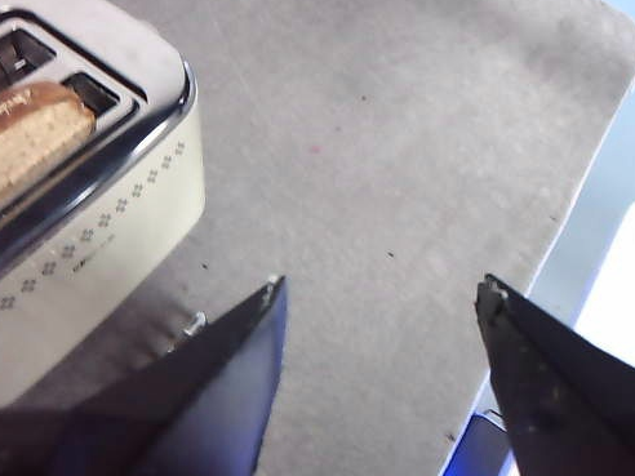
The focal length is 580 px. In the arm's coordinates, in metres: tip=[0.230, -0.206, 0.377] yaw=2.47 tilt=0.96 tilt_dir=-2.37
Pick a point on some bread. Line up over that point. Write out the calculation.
Bread: pixel (21, 142)
Where the gripper would land: below the picture
Error right in the picture: about -0.162 m
Error up in the picture: about 0.132 m
Picture right, in the arm's axes = (cos(yaw), sin(yaw)) = (cos(2.47), sin(2.47)) = (-0.783, 0.622)
Picture up, in the arm's axes = (-sin(yaw), cos(yaw)) = (-0.622, -0.783)
Move = error right * picture right + error up * picture up = -0.162 * (-0.783, 0.622) + 0.132 * (-0.622, -0.783) = (0.045, -0.204) m
New position = tip + move = (0.230, -0.206) + (0.045, -0.204) = (0.275, -0.410) m
Length of the move = sqrt(0.045^2 + (-0.204)^2) = 0.209 m
Lined up before moving (within 0.02 m)? 0.209 >= 0.02, so no
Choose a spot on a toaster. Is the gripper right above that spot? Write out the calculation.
Toaster: pixel (65, 190)
Where the gripper would land: below the picture
Error right in the picture: about -0.149 m
Error up in the picture: about 0.127 m
Picture right, in the arm's axes = (cos(yaw), sin(yaw)) = (cos(2.47), sin(2.47)) = (-0.783, 0.622)
Picture up, in the arm's axes = (-sin(yaw), cos(yaw)) = (-0.622, -0.783)
Move = error right * picture right + error up * picture up = -0.149 * (-0.783, 0.622) + 0.127 * (-0.622, -0.783) = (0.038, -0.192) m
New position = tip + move = (0.230, -0.206) + (0.038, -0.192) = (0.268, -0.398) m
Length of the move = sqrt(0.038^2 + (-0.192)^2) = 0.196 m
Lined up (within 0.02 m)? 0.196 >= 0.02, so no
